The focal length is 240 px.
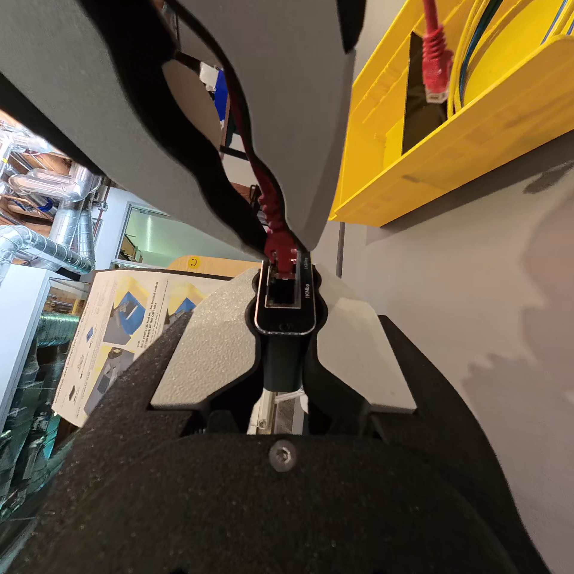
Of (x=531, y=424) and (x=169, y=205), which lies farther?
(x=531, y=424)

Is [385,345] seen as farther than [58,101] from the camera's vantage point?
Yes

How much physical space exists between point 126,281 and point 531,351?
0.577 m

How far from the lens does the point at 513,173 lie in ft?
0.770

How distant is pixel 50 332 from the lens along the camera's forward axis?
3.129 m

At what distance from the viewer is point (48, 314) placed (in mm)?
3112

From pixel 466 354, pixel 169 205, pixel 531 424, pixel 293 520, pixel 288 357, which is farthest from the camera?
pixel 466 354

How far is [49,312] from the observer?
316.2 cm

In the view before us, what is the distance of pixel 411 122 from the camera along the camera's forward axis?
28.2cm

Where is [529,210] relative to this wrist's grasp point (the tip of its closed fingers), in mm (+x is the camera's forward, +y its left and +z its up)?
(73, -220, 61)

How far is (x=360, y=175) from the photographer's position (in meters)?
0.418

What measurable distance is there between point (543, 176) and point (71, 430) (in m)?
6.605

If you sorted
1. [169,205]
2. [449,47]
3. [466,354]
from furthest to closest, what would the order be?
[449,47] → [466,354] → [169,205]

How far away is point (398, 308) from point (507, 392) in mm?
152

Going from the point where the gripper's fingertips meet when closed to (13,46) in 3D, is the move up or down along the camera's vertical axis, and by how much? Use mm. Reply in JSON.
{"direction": "up", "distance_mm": 36}

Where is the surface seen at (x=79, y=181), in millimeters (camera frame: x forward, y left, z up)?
(2639, 2279, 1155)

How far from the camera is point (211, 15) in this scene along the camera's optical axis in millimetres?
41

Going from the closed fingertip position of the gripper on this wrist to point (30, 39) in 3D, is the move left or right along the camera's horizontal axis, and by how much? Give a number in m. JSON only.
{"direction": "left", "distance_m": 0.046}

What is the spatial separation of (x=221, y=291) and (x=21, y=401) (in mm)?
4117

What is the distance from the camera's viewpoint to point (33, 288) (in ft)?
7.148

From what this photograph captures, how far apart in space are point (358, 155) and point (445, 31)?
0.544 ft

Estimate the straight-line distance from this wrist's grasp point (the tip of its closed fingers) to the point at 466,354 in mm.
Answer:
224

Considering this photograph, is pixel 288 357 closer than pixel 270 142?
No

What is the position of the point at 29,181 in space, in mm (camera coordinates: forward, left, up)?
(2495, 2669, 1098)

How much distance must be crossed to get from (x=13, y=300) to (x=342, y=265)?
3000 mm

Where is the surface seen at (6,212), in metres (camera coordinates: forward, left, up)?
(2.896, 3.378, 0.901)

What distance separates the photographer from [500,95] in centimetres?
16.8
